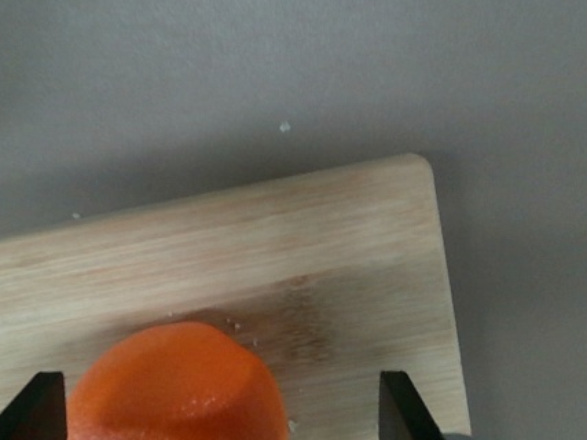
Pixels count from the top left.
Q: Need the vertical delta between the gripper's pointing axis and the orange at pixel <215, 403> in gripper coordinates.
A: Down 4 mm
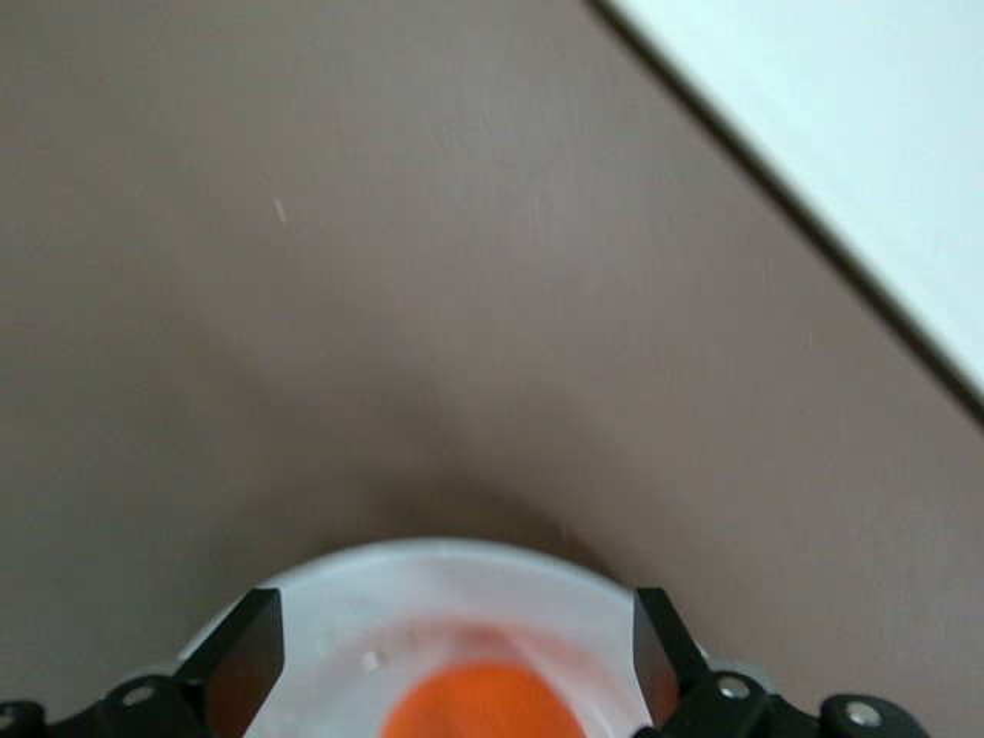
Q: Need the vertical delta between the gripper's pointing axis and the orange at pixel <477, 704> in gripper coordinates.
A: Down 66 mm
